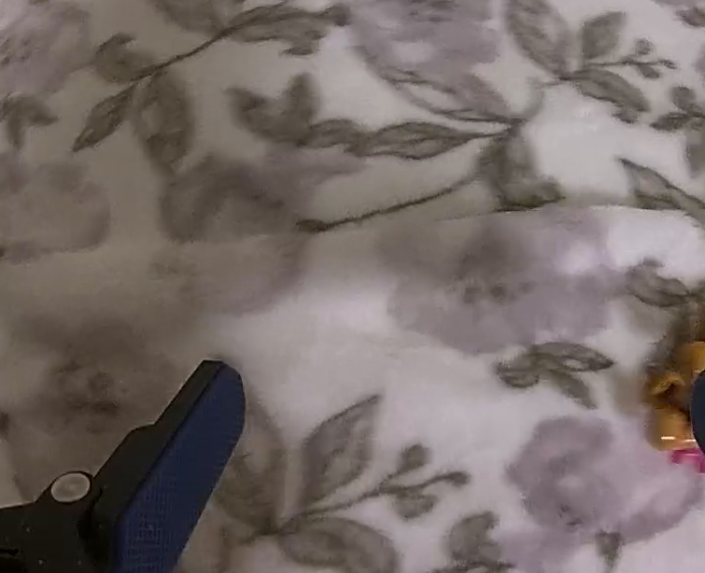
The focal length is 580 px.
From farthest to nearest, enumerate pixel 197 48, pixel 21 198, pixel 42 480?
pixel 197 48 → pixel 21 198 → pixel 42 480

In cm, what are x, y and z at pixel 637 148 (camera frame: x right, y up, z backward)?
(10.5, 5.0, -19.0)

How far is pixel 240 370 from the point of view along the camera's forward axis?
0.163m

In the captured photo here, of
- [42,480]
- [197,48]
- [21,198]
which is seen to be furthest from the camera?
[197,48]

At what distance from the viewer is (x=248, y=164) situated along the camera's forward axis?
0.183 metres

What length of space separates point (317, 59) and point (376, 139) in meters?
0.040

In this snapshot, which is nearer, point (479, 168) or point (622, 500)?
point (622, 500)

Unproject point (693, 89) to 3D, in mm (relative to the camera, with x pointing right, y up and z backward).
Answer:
(143, 82, -201)

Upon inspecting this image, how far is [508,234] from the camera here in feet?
0.564

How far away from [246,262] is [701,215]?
0.497 ft

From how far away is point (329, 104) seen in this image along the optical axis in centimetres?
19.1

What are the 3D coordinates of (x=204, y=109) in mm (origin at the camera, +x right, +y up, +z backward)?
(-53, 59, -188)

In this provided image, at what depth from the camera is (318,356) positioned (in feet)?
0.540

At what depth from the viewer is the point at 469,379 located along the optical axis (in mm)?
165

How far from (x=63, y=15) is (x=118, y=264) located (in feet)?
0.387

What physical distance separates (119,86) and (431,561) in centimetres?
18.7

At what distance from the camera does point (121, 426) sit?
15.6cm

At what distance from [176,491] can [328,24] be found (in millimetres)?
174

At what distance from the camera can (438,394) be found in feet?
0.535

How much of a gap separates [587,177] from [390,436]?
4.36 inches

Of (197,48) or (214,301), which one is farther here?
(197,48)

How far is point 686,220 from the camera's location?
170 mm

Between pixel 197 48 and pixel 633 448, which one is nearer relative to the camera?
pixel 633 448
